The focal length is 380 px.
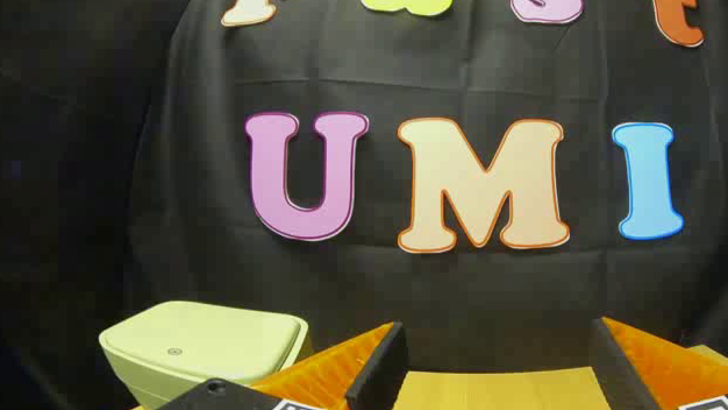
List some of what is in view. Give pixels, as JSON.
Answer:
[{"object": "garbage bin", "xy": [207, 345]}]

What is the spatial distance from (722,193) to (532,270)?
18.02 inches

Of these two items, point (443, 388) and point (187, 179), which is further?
point (187, 179)

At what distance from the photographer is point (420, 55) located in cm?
70.6

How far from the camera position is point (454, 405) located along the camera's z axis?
22.60 inches

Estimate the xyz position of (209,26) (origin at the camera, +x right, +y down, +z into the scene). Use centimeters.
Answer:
(-46.0, -48.7, 83.0)

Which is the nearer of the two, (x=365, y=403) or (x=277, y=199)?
(x=365, y=403)

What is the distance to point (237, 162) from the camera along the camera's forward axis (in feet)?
2.683

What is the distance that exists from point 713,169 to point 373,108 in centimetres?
74.1

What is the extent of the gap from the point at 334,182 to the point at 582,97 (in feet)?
1.777

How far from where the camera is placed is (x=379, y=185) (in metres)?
0.727

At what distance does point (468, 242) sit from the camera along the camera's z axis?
0.687 meters

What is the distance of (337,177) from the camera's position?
29.19 inches

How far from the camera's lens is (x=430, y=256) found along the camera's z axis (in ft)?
2.326

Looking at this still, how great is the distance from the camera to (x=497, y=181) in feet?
2.182

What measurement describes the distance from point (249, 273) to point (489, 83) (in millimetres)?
708

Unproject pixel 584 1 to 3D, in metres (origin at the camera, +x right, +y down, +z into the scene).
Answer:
(0.463, -0.526, 0.609)
